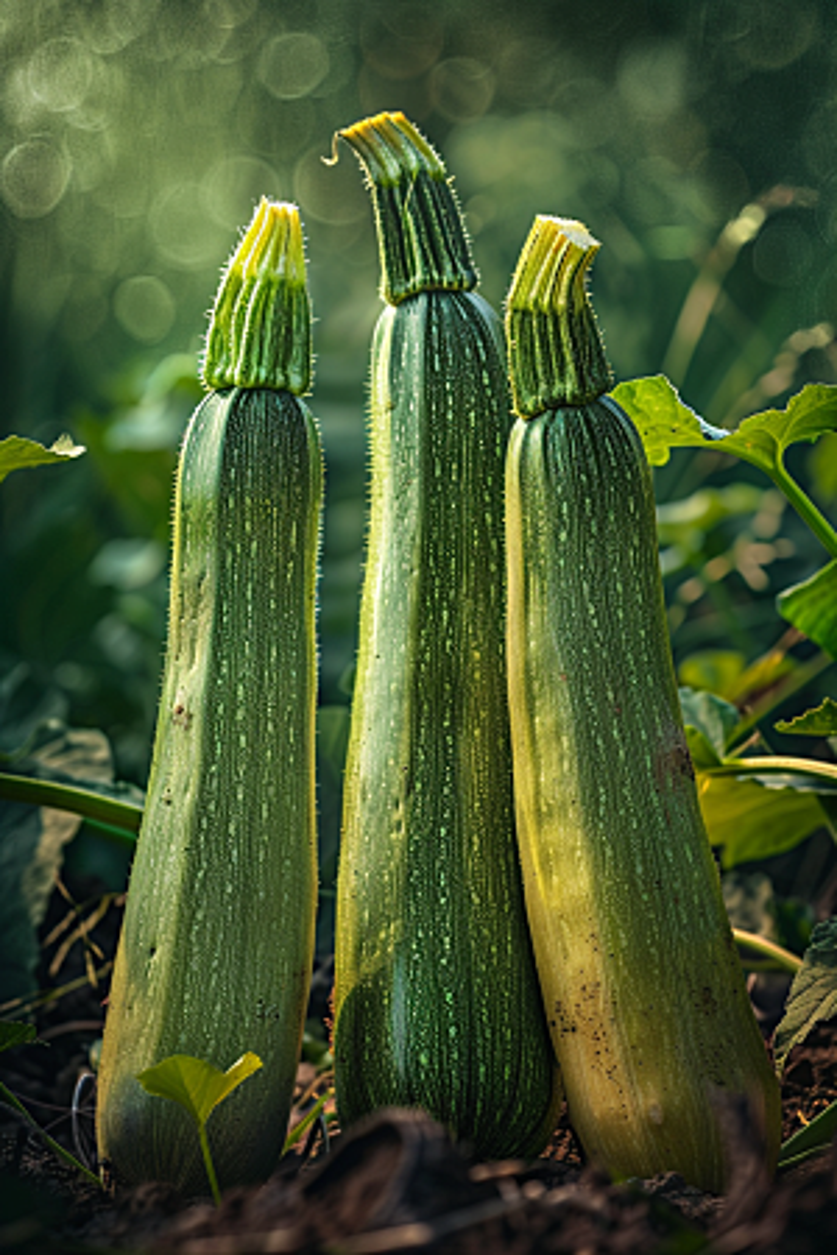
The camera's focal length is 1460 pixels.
1. How wide does the small seedling at <199, 1091> measure?
28 millimetres
2. What does the green leaf at <754, 818> measure across?
21 millimetres
3. Which is farther from the spot the photo was taken from, the pale green zucchini at <436, 709> or the small seedling at <199, 1091>?
the pale green zucchini
4. At what distance from the camera does the green leaf at <754, 818> appear?
390 millimetres
